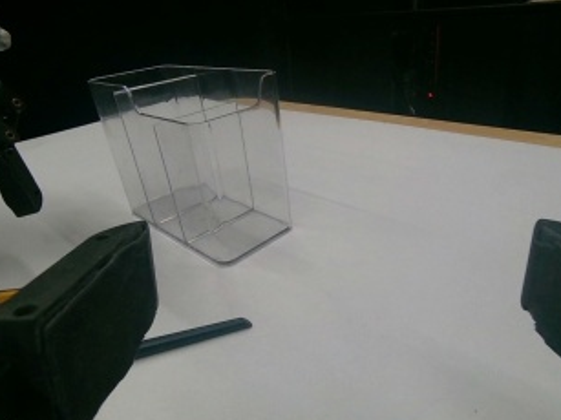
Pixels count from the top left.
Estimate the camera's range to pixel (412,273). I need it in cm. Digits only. 21.3
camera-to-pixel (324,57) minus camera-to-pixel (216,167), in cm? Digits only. 138.6
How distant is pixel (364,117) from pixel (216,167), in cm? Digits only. 36.3
